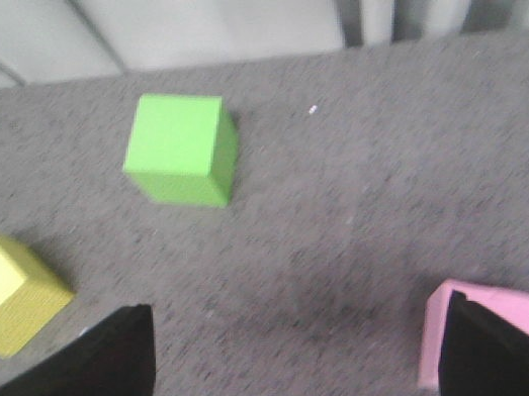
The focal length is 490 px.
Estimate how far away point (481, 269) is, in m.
0.36
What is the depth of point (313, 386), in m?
0.34
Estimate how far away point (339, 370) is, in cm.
34.1
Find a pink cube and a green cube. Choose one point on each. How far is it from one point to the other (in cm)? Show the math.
Pink cube: at (524, 315), depth: about 28.5 cm
Green cube: at (180, 149), depth: about 34.2 cm
Gap in the image plane: about 23.4 cm
Depth gap = 34.2 - 28.5 = 5.7 cm
Total distance = sqrt(gap in the image plane^2 + depth gap^2) = sqrt(23.4^2 + 5.7^2) = 24.1 cm
